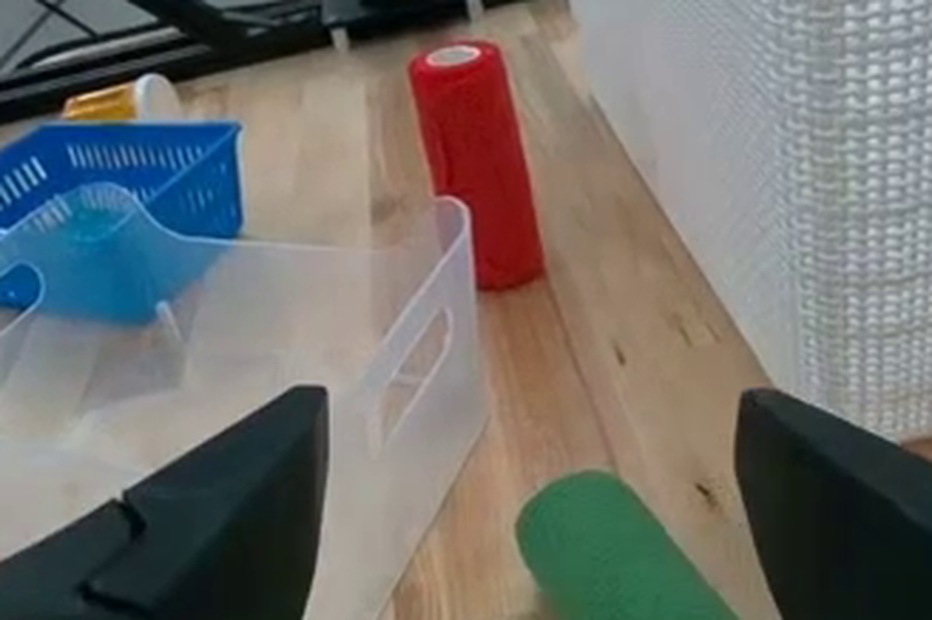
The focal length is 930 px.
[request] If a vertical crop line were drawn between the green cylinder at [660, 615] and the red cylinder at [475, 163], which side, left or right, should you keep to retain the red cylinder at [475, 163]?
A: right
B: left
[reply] B
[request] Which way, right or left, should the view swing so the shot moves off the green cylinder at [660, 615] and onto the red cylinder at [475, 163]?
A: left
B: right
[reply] A
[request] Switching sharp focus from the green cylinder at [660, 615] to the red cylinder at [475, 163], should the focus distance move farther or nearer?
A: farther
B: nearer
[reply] A
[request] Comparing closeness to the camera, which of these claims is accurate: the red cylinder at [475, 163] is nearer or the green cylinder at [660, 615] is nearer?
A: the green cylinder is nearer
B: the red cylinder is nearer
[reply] A
